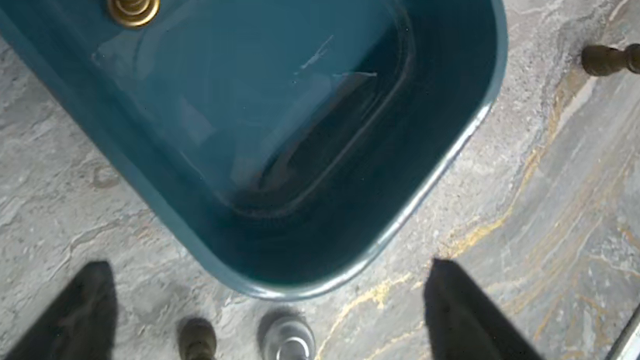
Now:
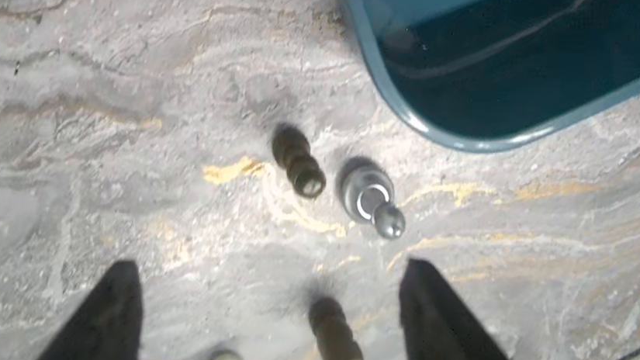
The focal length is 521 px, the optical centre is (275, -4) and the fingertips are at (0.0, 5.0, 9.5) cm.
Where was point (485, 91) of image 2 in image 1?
[353, 194]
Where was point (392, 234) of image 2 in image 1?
out of view
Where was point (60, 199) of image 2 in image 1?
out of view
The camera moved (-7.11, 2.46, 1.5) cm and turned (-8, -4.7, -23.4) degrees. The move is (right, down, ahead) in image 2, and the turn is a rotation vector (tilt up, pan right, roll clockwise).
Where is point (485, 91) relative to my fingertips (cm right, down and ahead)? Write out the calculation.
Same point in image 1: (353, 194)
Lens distortion: small
Corrected for the turn = (353, 194) rotated by (8, 4.7, 23.4) degrees = (323, 140)
Shift in x = 323 - 485 = -162 px
Pixels from centre = 323 - 275 = 48 px
Depth = (focal length * move right - pixels from centre * move ahead) / shift = (521 * (-7.11) - 48 * 1.5) / (-162) = (-3704.31 - 72) / (-162) = -3776.31 / (-162) = 23.3 cm
Right of the camera: about 9.4 cm
Down from the camera: about 4.0 cm
Offset = (right, down, depth) - fingertips = (9.4, 4.0, 23.3) - (0.0, 5.0, 9.5) = (9.4, -1.0, 13.8) cm
Between the fingers? no
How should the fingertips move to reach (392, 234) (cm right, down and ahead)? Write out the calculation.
Same point in image 1: out of view, so can't triangulate
Depth: about 21.1 cm
Right of the camera: about 4.7 cm
Down from the camera: about 9.0 cm
Offset = (right, down, depth) - fingertips = (4.7, 9.0, 21.1) - (0.0, 5.0, 9.5) = (4.7, 4.0, 11.6) cm
Between the fingers? no
